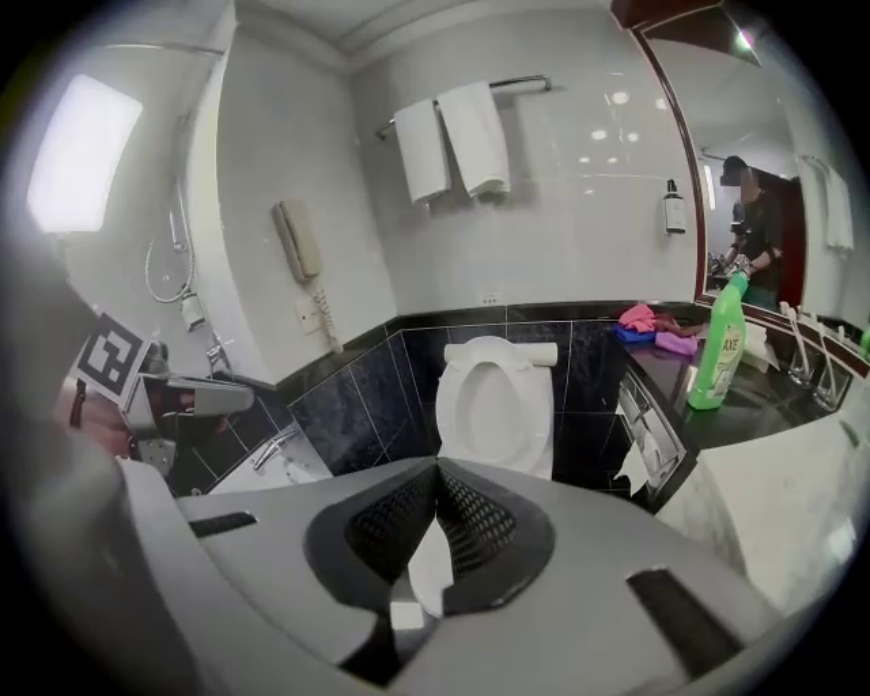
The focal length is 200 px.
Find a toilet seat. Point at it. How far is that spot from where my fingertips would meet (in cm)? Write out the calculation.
Where the fingertips would meet: pixel (425, 446), depth ≈ 10.7 cm
Toilet seat: pixel (533, 392), depth ≈ 52.8 cm
Forward = object depth − fingertip depth = 52.8 − 10.7 = 42.1 cm
Right of the fingertips ≈ 27.0 cm
Down from the fingertips ≈ 6.4 cm
Straight-line distance = √(forward² + right² + down²) = √(42.1² + 27.0² + 6.4²) = 50.4 cm
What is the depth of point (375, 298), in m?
0.764
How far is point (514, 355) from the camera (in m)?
0.544
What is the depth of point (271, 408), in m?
0.513
